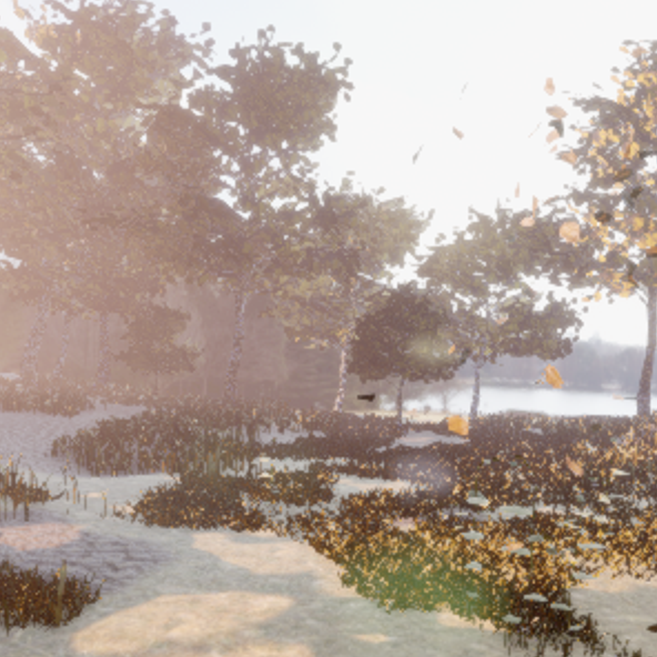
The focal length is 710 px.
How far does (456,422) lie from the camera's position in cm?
651

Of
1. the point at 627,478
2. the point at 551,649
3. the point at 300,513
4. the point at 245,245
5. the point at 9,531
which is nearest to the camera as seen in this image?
the point at 551,649

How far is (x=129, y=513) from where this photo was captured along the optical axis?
1960cm

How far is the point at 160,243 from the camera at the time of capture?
54.9 meters

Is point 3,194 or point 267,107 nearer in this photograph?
point 267,107

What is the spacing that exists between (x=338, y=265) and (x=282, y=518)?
34.3 metres

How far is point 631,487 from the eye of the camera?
2588cm

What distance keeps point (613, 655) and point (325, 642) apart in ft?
15.5

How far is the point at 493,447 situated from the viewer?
36.5 m

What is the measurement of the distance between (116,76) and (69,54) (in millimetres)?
4760

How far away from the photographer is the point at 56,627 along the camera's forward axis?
11.6 m

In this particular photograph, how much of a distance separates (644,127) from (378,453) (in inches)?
1603

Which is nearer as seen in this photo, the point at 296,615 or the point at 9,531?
the point at 296,615

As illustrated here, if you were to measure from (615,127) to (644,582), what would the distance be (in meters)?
54.7

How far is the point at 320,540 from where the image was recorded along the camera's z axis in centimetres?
1672

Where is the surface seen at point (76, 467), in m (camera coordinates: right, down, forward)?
(-10.44, 6.11, 31.59)

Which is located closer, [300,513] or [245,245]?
[300,513]

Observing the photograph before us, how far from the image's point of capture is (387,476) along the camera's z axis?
27027 millimetres

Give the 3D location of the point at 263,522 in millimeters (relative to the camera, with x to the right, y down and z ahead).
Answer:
(-1662, 5338, 19195)

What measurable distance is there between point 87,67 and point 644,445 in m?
53.6

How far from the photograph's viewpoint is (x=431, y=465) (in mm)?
28998

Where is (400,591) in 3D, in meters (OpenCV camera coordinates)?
(1.36, 4.86, 12.53)

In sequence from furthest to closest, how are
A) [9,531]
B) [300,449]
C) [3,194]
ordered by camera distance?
[3,194] → [300,449] → [9,531]
